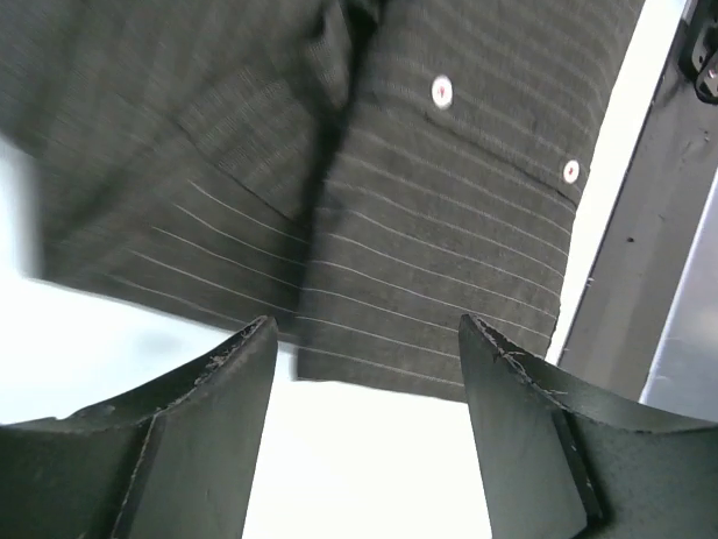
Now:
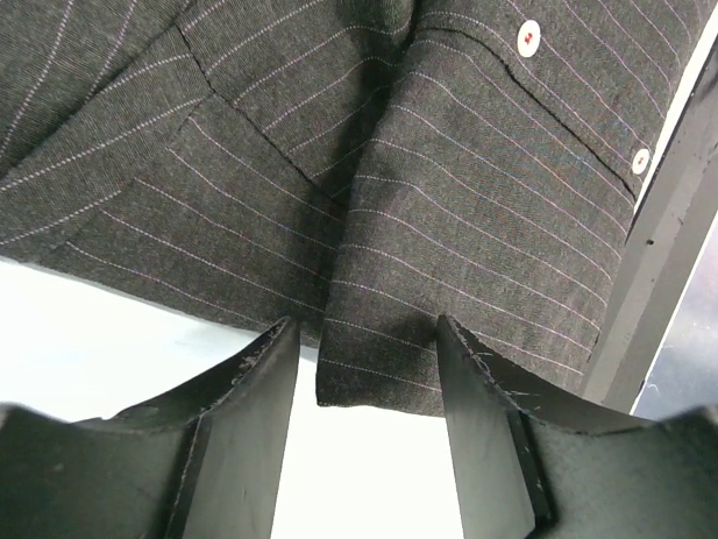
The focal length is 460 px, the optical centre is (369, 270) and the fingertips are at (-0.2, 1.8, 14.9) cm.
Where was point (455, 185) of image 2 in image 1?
[395, 209]
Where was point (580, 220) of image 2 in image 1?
[516, 226]
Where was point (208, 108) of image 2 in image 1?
[202, 173]
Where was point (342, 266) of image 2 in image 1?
[306, 277]
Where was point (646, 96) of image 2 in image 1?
[566, 117]
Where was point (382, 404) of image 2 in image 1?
[346, 380]
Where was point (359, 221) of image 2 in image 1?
[316, 243]
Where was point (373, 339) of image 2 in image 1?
[334, 330]
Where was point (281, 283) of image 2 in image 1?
[268, 295]
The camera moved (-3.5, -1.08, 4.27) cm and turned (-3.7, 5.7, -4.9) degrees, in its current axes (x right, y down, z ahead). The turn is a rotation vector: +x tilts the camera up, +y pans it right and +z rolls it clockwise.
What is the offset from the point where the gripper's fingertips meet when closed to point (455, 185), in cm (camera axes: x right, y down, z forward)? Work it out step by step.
Same point in image 1: (395, 209)
Lens distortion: small
With the camera's turn undone = (395, 209) rotated by (3.7, -5.7, 4.9) degrees = (356, 179)
Shift in x = 356 - 455 = -99 px
Pixels from centre = 356 - 369 = -13 px
Depth = (focal length * move right - pixels from centre * move ahead) / shift = (460 * (-3.5) - (-13) * 4.27) / (-99) = (-1610 - (-55.51)) / (-99) = -1554.49 / (-99) = 15.7 cm
Right of the camera = (x - centre x) * depth / focal length = (455 - 369) * 15.7 / 460 = 2.9 cm
Down from the camera = (y - centre y) * depth / focal length = (185 - 270) * 15.7 / 460 = -2.9 cm
Offset = (right, down, depth) - fingertips = (2.9, -2.9, 15.7) - (-0.2, 1.8, 14.9) = (3.1, -4.7, 0.8) cm
Between the fingers? no
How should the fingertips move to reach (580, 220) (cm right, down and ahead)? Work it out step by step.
Same point in image 1: (516, 226)
Lens distortion: small
With the camera's turn undone = (516, 226) rotated by (3.7, -5.7, 4.9) degrees = (472, 208)
Shift in x = 472 - 580 = -108 px
Pixels from centre = 472 - 369 = 103 px
Depth = (focal length * move right - pixels from centre * move ahead) / shift = (460 * (-3.5) - 103 * 4.27) / (-108) = (-1610 - 439.81) / (-108) = -2049.81 / (-108) = 19.0 cm
Right of the camera = (x - centre x) * depth / focal length = (580 - 369) * 19.0 / 460 = 8.7 cm
Down from the camera = (y - centre y) * depth / focal length = (220 - 270) * 19.0 / 460 = -2.1 cm
Offset = (right, down, depth) - fingertips = (8.7, -2.1, 19.0) - (-0.2, 1.8, 14.9) = (8.9, -3.9, 4.1) cm
Between the fingers? no
